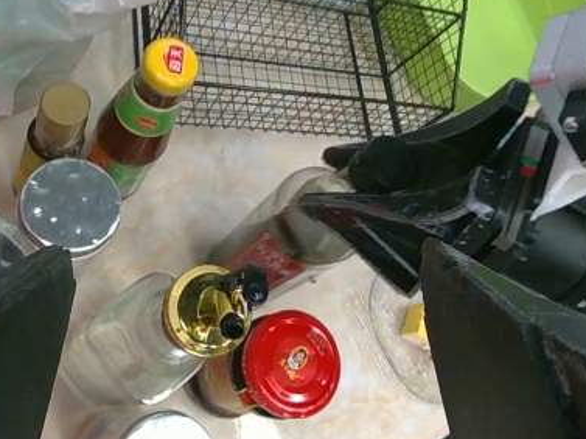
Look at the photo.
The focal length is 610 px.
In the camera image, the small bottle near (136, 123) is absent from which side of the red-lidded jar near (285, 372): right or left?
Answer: Right
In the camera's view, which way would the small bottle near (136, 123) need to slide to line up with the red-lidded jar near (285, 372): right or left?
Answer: Right
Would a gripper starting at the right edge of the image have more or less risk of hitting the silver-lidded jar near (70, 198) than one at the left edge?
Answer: Less
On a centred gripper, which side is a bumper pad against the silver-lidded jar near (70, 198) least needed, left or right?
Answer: Right
